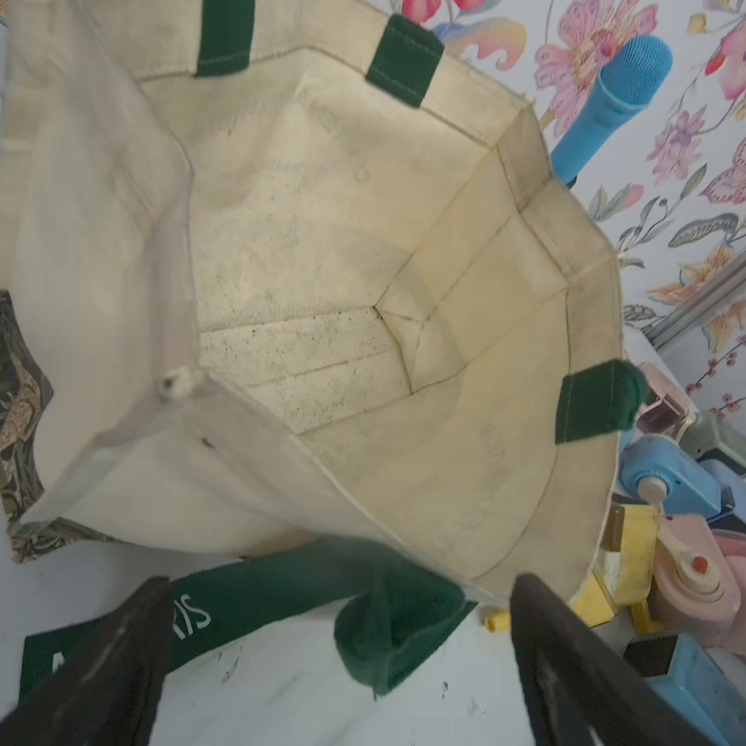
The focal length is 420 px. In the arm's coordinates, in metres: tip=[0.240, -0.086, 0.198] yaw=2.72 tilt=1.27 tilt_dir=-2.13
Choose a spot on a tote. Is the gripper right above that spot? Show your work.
Tote: at (78, 227)
Going straight down, the gripper lands at: (202, 714)
Error right in the image ≈ -0.096 m
Error up in the image ≈ 0.099 m
Image right, in the arm's axes = (cos(yaw), sin(yaw)) = (cos(2.72), sin(2.72)) = (-0.912, 0.409)
Image up, in the arm's axes = (-sin(yaw), cos(yaw)) = (-0.409, -0.912)
Move = error right × image right + error up × image up = -0.096 × (-0.912, 0.409) + 0.099 × (-0.409, -0.912) = (0.047, -0.130) m
Goal = tip + move = (0.240, -0.086) + (0.047, -0.130) = (0.287, -0.216) m
Distance to move = √(0.047² + (-0.130)²) = 0.138 m
Lined up (within 0.02 m)? 0.138 ≥ 0.02, so no
